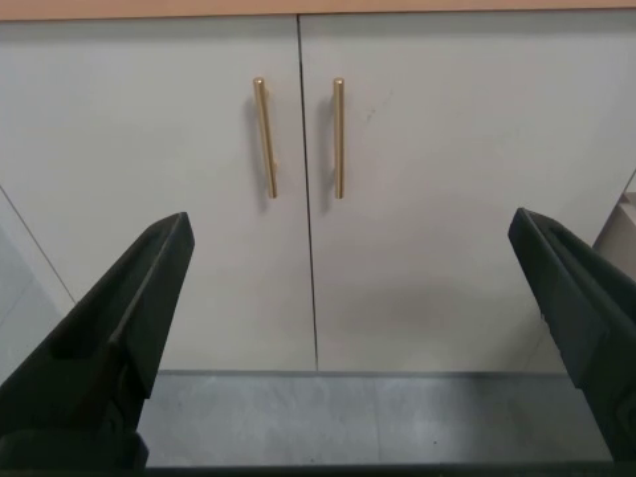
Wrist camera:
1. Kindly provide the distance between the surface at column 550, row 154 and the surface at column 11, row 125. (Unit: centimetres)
It comes to 58.6 cm.
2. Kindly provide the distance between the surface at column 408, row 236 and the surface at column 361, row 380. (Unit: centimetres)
It comes to 47.0 cm.
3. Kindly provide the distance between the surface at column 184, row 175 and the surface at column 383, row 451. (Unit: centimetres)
It comes to 63.8 cm.
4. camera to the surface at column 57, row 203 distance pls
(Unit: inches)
Close to 21.1 in.
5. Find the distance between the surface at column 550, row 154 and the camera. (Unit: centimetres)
About 47.4 cm.
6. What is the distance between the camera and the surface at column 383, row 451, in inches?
Close to 32.2 in.
